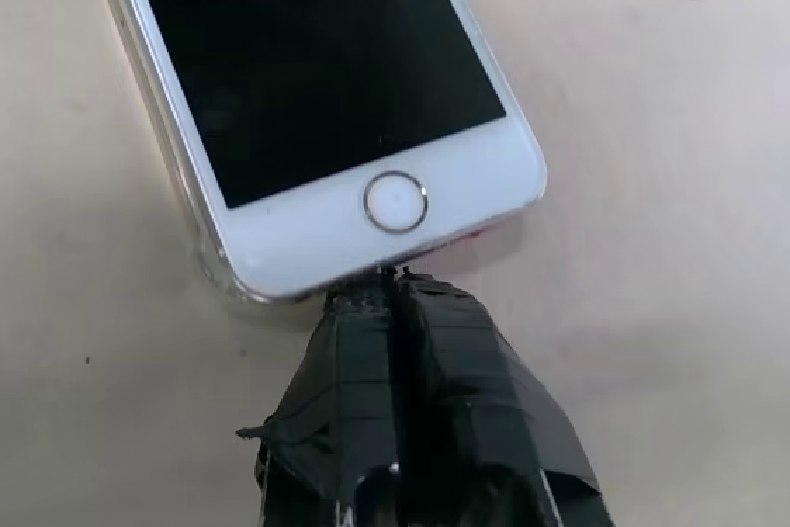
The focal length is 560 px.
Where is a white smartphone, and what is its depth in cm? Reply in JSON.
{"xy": [345, 131], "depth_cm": 9.6}
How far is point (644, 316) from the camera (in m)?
0.109
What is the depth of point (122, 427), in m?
0.086
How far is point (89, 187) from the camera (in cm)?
9.4
